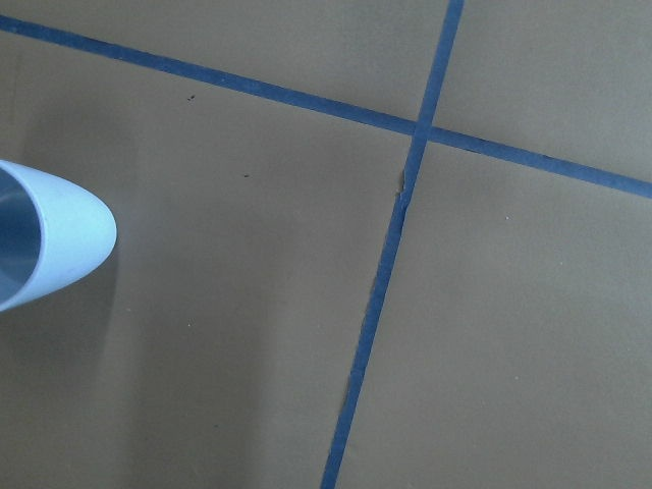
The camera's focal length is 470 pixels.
Prompt: Q: distance between point x=225, y=444 and point x=398, y=452 in m?
Response: 0.124 m

Prompt: distance from camera to point x=325, y=427 in m?
Response: 0.335 m

Prompt: Estimate depth: point x=398, y=452. (in m)
Response: 0.336 m

Prompt: How long would a straight line from point x=551, y=117 to point x=325, y=427 be in m?
Response: 0.269 m

Prompt: Can you estimate how far point x=532, y=249 is from point x=485, y=78 in m?
Response: 0.123 m

Prompt: How much distance separates the camera from point x=485, y=78 in m?
Response: 0.325 m

Prompt: What's the z-distance of point x=451, y=457 from the camera in m?
Response: 0.336 m

